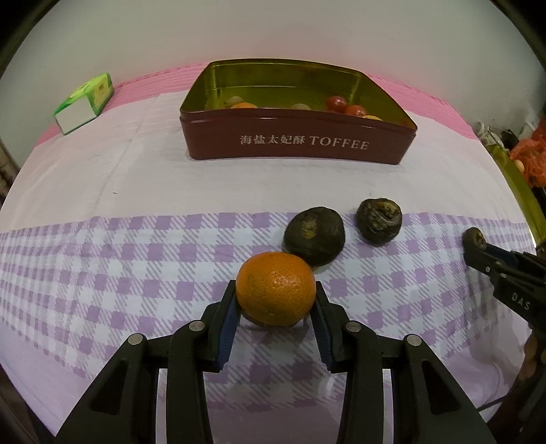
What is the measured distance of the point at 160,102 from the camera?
0.809 feet

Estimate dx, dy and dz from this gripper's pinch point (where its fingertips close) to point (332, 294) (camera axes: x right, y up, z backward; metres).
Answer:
(0.039, -0.007, 0.000)

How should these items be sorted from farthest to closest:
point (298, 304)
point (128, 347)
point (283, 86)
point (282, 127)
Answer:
1. point (283, 86)
2. point (282, 127)
3. point (298, 304)
4. point (128, 347)

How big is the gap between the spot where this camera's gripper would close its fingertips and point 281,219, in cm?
5.0

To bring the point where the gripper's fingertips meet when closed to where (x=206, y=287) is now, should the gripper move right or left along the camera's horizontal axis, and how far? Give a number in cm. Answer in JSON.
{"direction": "left", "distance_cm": 4.3}

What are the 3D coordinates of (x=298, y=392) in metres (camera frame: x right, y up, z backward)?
(0.015, -0.097, -0.098)

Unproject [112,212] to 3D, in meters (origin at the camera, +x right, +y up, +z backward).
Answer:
(-0.145, 0.016, -0.148)

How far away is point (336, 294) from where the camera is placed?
0.131m

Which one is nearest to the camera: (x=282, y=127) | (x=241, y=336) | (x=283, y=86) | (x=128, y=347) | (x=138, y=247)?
(x=128, y=347)

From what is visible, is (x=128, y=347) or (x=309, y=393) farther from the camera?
(x=309, y=393)

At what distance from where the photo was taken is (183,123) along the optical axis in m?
0.149

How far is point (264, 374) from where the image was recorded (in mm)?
104

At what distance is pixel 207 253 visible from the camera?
138 millimetres

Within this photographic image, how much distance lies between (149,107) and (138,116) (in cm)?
2.4

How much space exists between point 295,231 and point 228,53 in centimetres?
44.5

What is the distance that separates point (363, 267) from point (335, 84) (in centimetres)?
29.3

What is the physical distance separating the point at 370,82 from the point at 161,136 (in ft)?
0.962

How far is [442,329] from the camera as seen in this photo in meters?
0.116

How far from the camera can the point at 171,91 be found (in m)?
0.268

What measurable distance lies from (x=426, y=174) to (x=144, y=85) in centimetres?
52.0

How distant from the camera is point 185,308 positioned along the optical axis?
119mm

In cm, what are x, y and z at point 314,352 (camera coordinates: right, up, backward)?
(2.5, -7.5, -11.2)

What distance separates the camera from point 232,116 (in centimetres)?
14.7

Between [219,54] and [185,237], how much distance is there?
430mm

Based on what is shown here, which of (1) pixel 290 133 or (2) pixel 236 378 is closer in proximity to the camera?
(2) pixel 236 378

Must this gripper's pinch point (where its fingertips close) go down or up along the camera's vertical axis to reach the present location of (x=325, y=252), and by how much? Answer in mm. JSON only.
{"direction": "up", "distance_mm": 22}

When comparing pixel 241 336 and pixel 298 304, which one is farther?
pixel 241 336
